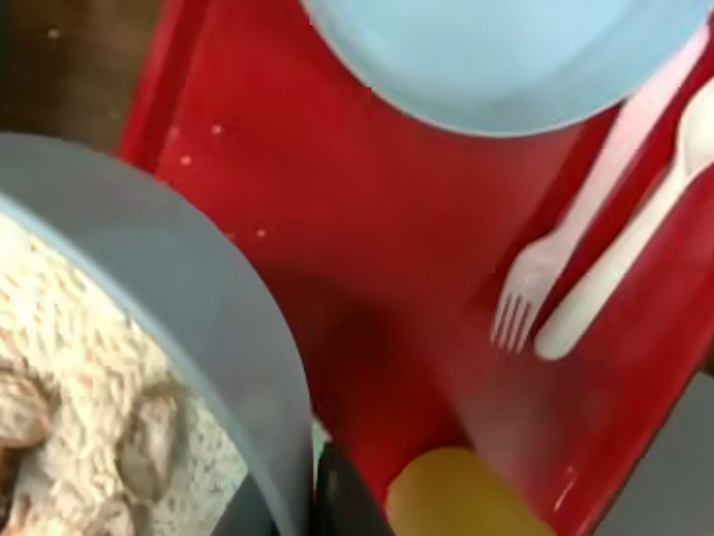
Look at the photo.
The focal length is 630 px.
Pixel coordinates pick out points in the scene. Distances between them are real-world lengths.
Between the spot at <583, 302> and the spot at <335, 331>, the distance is 11.7 centimeters.
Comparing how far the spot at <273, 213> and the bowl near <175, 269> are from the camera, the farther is the spot at <273, 213>.
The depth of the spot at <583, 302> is 29.9 centimeters.
